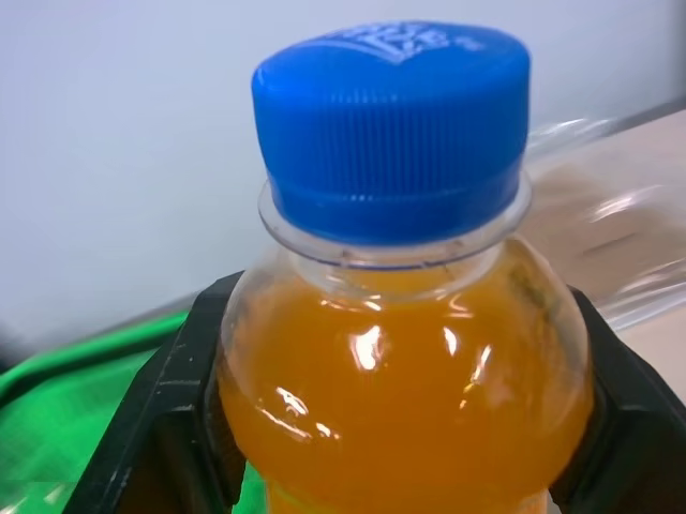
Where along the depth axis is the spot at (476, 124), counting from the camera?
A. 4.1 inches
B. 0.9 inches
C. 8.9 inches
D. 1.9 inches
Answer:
D
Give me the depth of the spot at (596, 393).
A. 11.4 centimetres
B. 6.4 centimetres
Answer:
B
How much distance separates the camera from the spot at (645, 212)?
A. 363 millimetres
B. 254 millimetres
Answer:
A
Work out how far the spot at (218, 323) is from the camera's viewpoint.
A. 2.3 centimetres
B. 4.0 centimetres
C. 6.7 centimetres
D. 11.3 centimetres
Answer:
C
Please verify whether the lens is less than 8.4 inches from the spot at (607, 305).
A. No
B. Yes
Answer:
A
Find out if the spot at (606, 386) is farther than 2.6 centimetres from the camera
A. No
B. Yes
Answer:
B
